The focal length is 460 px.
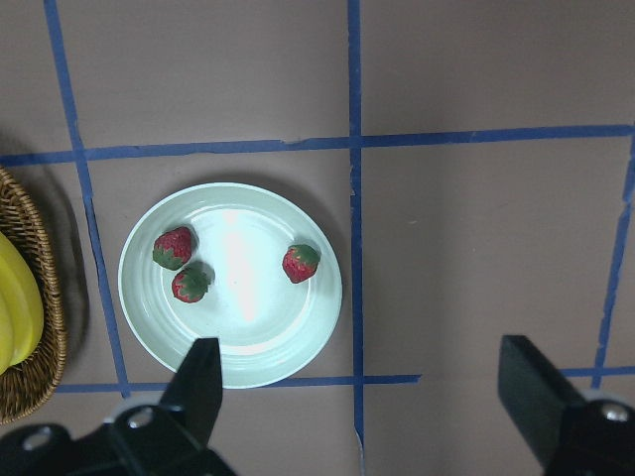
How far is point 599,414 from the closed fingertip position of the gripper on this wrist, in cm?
7.6

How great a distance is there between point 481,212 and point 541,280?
0.089 meters

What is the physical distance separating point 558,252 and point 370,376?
212mm

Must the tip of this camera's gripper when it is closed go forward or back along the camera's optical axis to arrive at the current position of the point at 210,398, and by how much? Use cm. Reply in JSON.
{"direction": "back", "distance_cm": 2.8}

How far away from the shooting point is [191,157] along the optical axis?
399 mm

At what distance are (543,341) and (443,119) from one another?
23.8cm

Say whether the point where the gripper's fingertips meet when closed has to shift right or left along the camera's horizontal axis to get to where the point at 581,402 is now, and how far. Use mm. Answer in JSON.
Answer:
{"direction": "right", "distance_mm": 49}

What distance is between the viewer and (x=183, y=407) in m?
0.108

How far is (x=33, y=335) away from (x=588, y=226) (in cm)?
50.5

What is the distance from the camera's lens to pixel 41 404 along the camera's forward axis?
0.432m

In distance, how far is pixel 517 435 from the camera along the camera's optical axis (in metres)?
0.484

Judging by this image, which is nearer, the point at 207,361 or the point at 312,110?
the point at 207,361

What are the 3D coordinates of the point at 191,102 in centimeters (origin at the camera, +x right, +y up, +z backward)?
(-11.1, 11.1, -38.5)

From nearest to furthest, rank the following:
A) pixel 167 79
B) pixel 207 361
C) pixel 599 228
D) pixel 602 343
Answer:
pixel 207 361
pixel 167 79
pixel 599 228
pixel 602 343

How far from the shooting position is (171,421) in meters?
0.101

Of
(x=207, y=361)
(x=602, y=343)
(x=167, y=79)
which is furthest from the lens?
(x=602, y=343)

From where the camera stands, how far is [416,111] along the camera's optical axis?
38.6 centimetres

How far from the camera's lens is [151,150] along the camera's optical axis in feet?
1.304

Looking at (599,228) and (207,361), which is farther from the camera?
(599,228)

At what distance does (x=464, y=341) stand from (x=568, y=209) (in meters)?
0.154

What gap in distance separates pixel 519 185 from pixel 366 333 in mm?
194

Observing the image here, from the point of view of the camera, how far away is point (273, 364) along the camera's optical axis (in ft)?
1.444

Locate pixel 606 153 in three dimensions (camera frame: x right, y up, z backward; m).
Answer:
(0.240, 0.071, -0.395)

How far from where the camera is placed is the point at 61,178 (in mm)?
406

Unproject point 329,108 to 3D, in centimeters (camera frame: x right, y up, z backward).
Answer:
(0.4, 10.7, -38.6)

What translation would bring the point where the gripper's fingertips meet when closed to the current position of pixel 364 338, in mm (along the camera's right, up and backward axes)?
(27, -60, -291)

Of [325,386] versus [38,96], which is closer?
[38,96]
